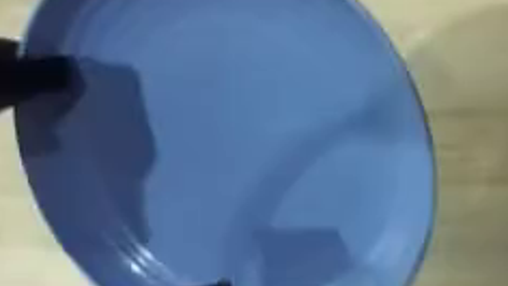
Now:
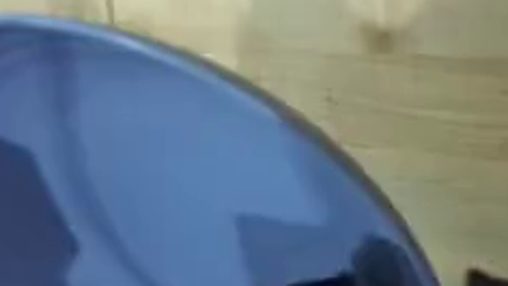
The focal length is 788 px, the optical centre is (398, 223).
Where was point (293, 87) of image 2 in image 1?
hidden
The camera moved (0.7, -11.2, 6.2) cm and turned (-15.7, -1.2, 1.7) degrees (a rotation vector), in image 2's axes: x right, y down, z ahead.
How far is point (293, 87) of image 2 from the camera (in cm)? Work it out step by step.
Same point in image 1: hidden, so can't triangulate
Estimated depth ≈ 41.1 cm
